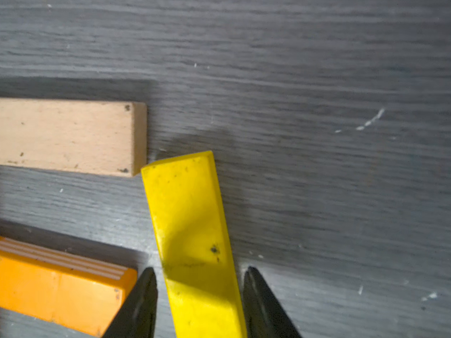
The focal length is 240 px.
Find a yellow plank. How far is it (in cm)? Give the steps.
Position in the image: (190, 214)
Edge pixels: (161, 265), (231, 251)
Span in the image = √((231 − 161)² + (265 − 251)²) = 71 px
True span ≈ 3.0 cm
Depth = focal length × true span / span in the image = 240 × 3.0 / 71 = 10.1 cm
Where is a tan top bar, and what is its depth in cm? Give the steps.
Position in the image: (53, 136)
Edge pixels: (53, 170), (55, 99)
Span in the image = √((55 − 53)² + (170 − 99)²) = 71 px
True span ≈ 3.0 cm
Depth = focal length × true span / span in the image = 240 × 3.0 / 71 = 10.1 cm
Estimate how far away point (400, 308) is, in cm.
9.9
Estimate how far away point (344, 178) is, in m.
0.10
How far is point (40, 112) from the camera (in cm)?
10.7
